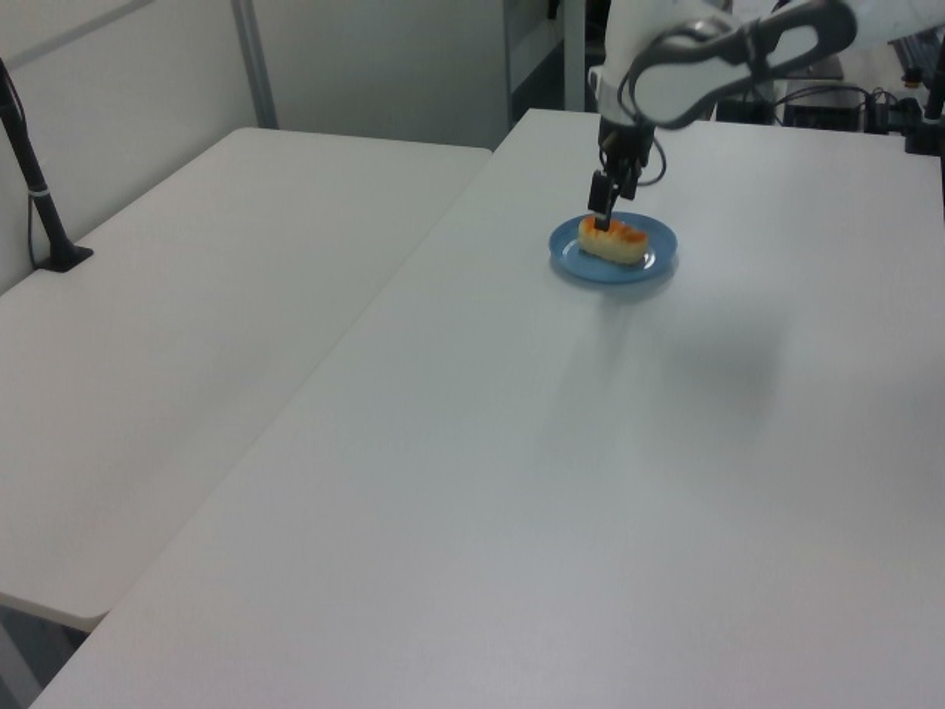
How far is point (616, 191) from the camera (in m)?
1.249
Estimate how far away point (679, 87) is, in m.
1.004
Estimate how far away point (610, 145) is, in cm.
121.2
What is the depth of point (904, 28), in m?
0.911
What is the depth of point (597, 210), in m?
1.243
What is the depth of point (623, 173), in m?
1.245
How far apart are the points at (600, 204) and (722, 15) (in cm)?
28.9
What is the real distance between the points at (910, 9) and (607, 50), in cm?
36.0
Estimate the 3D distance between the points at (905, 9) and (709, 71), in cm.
19.6
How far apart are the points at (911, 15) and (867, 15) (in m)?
0.041
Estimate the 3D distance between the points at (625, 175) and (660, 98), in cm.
22.9
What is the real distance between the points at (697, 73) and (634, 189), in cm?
34.9
